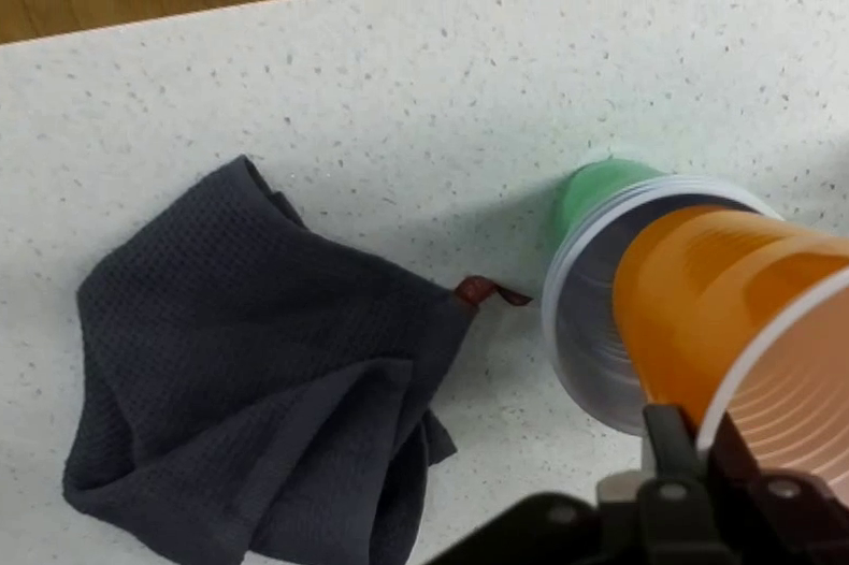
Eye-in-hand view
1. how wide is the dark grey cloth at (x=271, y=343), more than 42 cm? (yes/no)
no
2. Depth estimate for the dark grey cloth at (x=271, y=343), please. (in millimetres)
about 373 mm
